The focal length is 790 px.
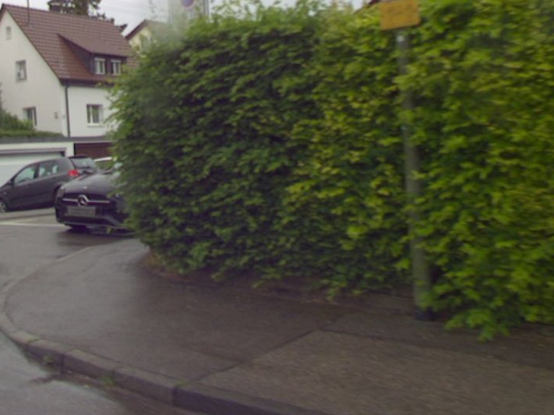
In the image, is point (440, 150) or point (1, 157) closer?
point (440, 150)

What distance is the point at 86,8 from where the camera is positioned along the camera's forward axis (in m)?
67.4

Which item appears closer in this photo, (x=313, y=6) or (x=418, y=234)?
(x=418, y=234)

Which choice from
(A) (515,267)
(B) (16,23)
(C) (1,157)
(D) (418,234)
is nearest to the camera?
(A) (515,267)

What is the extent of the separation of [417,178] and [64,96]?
3860cm

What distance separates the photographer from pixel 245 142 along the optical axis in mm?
6972

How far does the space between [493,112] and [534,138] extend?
1.04 feet

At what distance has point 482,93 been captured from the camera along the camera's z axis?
5819mm

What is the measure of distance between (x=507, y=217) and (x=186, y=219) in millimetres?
2799

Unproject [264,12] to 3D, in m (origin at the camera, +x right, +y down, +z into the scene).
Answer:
(-0.10, -1.66, 6.91)

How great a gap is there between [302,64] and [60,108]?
37.6 metres

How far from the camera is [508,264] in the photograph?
19.2ft

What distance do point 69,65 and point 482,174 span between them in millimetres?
40855

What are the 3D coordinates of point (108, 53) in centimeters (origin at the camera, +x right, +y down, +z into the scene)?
(-1030, -924, 4724)

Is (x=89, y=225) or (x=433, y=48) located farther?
(x=89, y=225)

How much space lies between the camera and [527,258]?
5.78 metres

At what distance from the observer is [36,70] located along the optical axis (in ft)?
139

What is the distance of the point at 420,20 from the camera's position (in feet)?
19.5

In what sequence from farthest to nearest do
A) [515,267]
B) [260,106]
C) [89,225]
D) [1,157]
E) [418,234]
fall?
[1,157], [89,225], [260,106], [418,234], [515,267]

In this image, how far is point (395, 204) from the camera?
6.33 meters

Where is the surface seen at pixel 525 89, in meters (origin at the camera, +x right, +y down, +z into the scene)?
(1.60, -0.78, 5.66)

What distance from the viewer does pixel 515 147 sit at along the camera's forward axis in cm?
567

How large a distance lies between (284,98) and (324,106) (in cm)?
39
